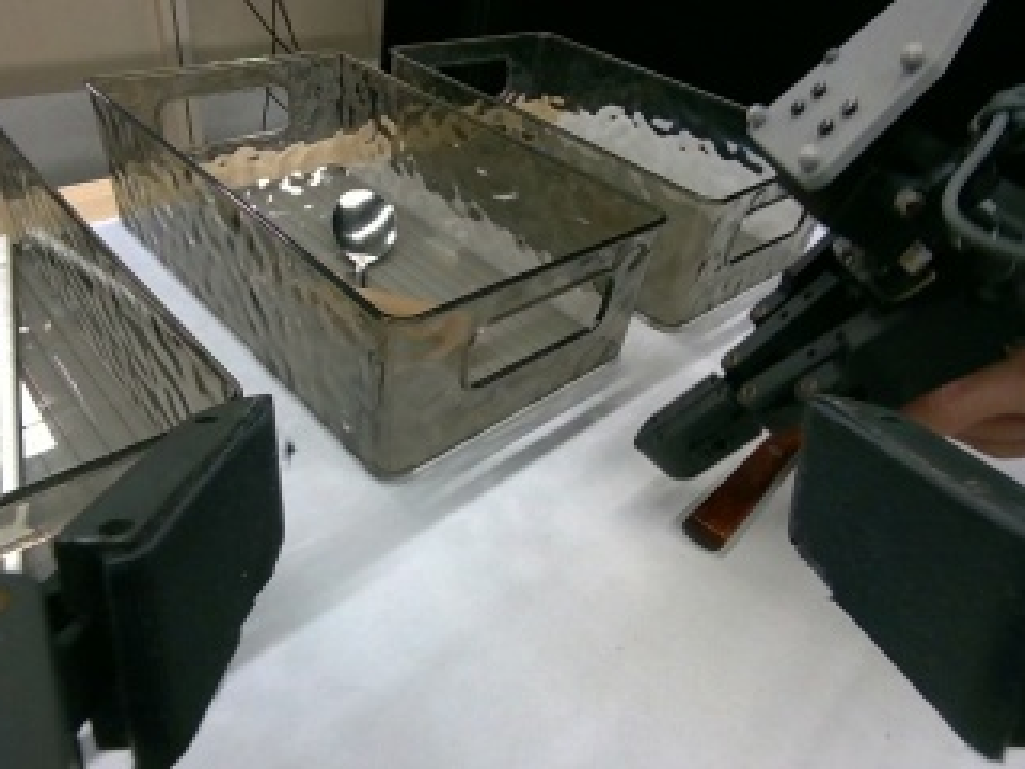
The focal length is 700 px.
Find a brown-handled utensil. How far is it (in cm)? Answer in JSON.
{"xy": [725, 507], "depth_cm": 26.5}
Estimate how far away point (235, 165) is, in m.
0.429
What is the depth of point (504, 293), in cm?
24.5
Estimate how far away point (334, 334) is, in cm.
24.6
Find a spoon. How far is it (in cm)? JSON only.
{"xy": [363, 216], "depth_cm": 37.8}
